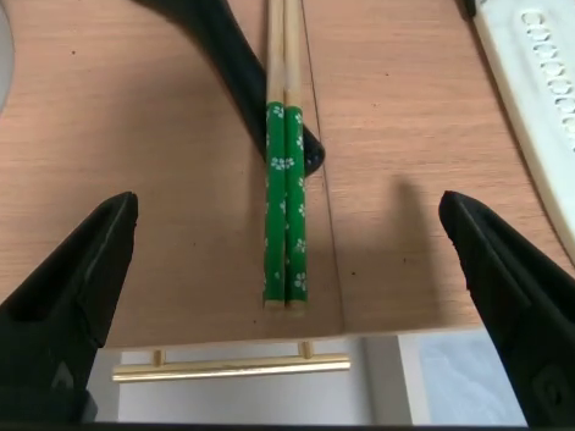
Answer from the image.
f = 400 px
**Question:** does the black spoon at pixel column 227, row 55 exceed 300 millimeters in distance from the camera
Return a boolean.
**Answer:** false

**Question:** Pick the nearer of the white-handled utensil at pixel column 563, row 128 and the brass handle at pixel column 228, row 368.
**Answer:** white-handled utensil

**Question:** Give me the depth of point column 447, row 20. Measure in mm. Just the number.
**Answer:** 226

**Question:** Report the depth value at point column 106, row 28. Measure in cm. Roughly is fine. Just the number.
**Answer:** 20

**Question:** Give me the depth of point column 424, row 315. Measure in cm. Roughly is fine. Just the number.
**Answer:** 16

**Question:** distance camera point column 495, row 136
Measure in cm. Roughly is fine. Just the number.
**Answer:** 19

